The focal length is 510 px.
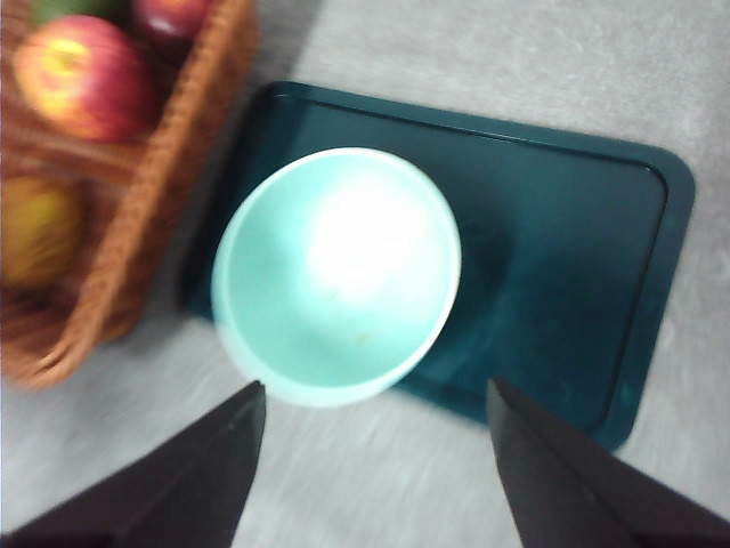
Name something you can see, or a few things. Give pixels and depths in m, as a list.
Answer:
- bowl (337, 275): 0.304 m
- golden fruit (40, 228): 0.309 m
- wicker basket (149, 228): 0.304 m

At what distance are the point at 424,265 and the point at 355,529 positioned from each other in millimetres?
143

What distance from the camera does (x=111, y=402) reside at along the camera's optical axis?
1.072 ft

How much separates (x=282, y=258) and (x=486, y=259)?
114 millimetres

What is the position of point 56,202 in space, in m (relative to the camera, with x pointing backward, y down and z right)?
(-0.313, -0.042, -0.192)

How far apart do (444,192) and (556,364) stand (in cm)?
11.2

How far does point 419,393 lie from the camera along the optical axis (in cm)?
27.3

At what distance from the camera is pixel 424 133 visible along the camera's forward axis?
0.308 m

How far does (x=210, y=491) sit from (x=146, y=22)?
0.316 m

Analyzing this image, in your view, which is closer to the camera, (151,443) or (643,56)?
(643,56)

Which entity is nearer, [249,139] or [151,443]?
[151,443]

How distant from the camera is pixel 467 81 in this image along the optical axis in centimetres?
31.0

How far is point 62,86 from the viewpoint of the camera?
300 millimetres

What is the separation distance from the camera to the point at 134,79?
316 mm

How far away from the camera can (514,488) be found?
4.05 inches

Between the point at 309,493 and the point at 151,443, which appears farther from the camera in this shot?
the point at 151,443

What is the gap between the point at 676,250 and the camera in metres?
0.255

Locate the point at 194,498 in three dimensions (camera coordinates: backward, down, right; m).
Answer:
(-0.085, 0.037, -0.030)
